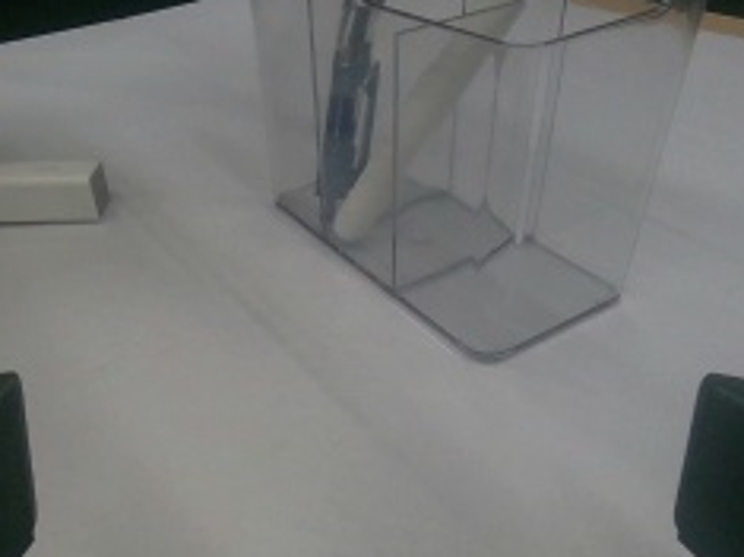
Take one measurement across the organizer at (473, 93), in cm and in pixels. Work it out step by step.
Real size ~ 12.8 cm
Edge pixels: (273, 167), (656, 167)
Size in pixels = 656 - 273 = 383 px
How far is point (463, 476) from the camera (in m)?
0.164
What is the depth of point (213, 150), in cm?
32.4
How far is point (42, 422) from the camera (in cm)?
19.2
